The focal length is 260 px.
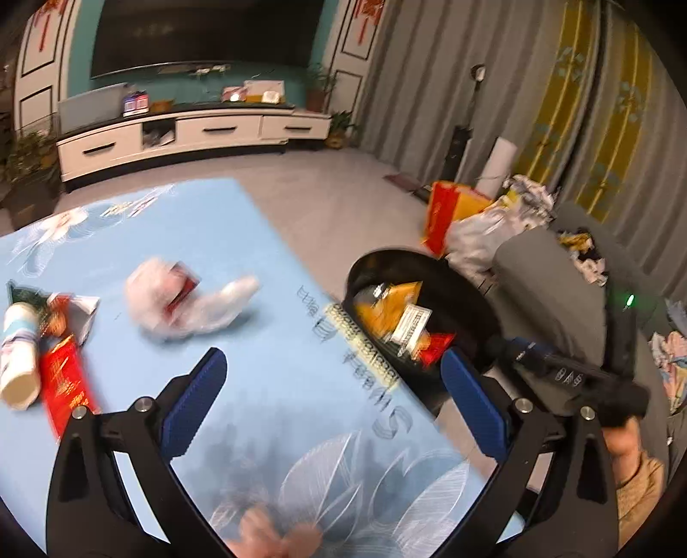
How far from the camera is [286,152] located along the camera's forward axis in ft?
6.36

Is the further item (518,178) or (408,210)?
(408,210)

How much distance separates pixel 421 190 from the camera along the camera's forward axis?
5.970 feet

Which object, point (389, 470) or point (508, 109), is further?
point (508, 109)

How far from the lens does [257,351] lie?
8.76 inches

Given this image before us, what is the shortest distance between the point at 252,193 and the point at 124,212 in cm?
105.6

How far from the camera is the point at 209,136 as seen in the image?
1439 mm

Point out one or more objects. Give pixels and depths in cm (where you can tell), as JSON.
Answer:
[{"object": "dark television", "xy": [206, 34]}, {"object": "flat red packet", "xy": [64, 386]}, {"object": "white low cabinet", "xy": [188, 133], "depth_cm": 133.5}, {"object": "pale label", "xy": [16, 360]}]

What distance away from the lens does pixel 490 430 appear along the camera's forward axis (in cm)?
6.2

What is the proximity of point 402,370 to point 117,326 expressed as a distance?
286mm

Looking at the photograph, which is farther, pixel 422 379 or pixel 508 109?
pixel 508 109

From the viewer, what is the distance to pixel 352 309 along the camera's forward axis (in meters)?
0.28

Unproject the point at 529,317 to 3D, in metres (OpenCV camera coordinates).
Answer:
(0.545, 0.115, 0.577)

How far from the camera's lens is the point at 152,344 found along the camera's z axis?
0.20m

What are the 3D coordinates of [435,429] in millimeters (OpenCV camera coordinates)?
(94, 140, 197)

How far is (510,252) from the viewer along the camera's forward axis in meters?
0.64

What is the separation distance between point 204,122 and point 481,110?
6.301 ft

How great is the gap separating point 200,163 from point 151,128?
45.1cm
